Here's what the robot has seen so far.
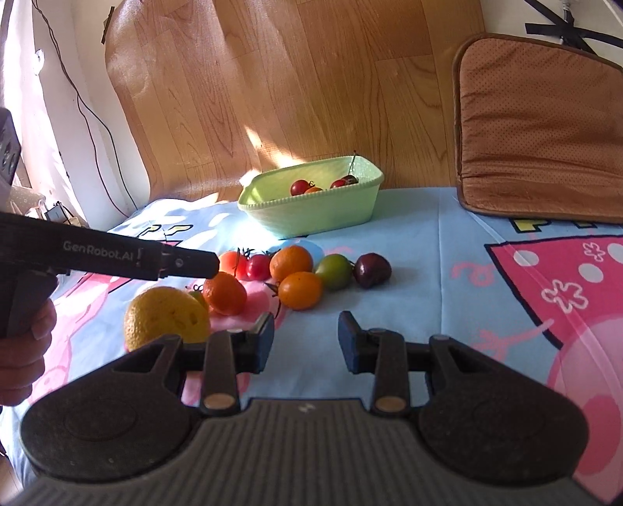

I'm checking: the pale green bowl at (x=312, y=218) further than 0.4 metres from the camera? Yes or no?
no

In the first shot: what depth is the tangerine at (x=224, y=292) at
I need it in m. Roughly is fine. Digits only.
0.23

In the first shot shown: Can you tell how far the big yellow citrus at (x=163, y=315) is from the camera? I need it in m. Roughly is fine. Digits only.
0.18

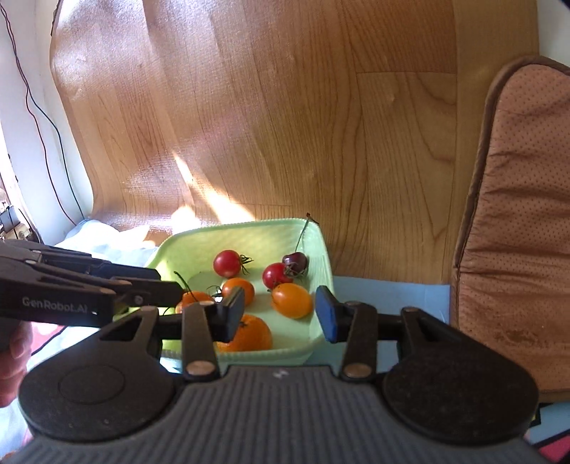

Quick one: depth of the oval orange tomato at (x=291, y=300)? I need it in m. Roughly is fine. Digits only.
0.22

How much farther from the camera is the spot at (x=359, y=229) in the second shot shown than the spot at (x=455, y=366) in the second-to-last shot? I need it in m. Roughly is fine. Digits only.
0.22

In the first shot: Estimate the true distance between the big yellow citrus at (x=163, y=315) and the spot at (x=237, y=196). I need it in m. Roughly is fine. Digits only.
0.40

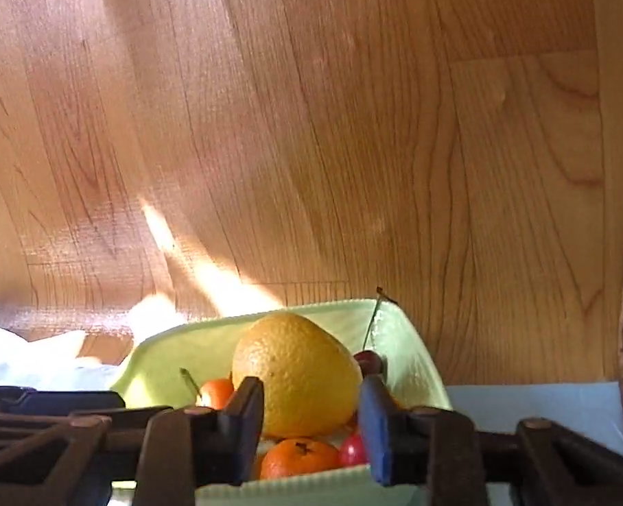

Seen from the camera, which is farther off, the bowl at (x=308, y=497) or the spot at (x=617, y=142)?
spot at (x=617, y=142)

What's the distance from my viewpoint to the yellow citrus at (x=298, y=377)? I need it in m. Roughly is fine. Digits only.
0.22

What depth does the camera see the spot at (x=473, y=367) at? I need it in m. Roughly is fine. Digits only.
0.33

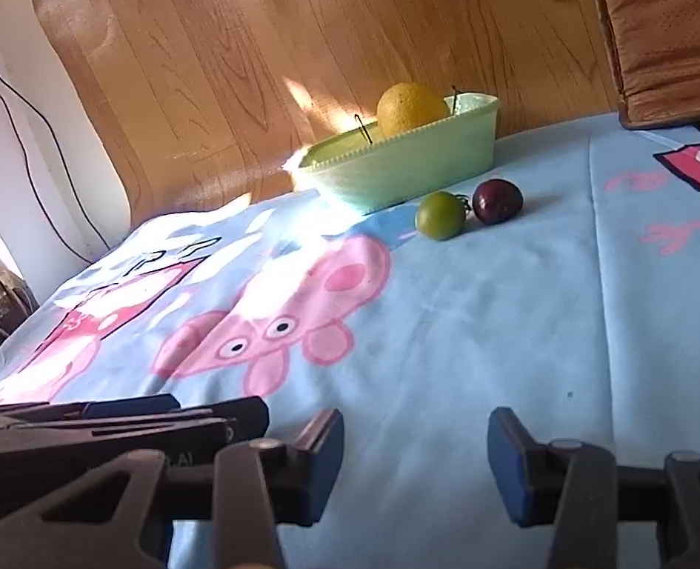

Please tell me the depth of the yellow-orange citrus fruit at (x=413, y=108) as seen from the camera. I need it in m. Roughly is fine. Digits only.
0.44

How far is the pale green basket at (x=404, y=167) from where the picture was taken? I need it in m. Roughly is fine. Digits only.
0.42

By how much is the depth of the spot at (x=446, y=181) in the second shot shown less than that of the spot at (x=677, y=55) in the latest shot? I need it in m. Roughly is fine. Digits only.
0.22

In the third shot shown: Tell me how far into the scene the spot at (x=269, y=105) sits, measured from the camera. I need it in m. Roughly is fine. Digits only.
0.32

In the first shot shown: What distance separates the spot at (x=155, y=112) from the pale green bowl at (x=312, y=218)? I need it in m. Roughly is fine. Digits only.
0.49

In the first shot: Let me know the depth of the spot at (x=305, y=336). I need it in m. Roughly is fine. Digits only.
0.20

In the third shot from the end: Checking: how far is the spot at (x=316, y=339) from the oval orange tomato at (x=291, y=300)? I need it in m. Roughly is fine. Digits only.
0.07

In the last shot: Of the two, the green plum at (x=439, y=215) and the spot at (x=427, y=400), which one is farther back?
green plum at (x=439, y=215)

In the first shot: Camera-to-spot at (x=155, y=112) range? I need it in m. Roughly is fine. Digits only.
0.54

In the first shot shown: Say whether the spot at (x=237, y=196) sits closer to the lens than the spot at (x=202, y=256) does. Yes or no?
no

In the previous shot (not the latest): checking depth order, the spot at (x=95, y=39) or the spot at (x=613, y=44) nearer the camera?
spot at (x=613, y=44)

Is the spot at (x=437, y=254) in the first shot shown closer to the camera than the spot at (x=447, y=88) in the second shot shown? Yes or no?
no

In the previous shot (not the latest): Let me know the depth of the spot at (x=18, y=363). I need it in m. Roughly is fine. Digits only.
0.41

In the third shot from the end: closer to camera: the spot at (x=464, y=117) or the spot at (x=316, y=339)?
spot at (x=316, y=339)

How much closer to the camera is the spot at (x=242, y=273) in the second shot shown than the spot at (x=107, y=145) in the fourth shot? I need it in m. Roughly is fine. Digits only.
0.48

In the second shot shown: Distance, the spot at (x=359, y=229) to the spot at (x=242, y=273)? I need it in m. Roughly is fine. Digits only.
0.14

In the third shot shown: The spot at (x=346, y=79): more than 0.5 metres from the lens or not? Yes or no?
no

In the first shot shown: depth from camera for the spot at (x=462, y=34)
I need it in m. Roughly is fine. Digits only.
0.28

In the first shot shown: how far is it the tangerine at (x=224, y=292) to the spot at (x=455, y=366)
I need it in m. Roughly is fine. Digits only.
0.19

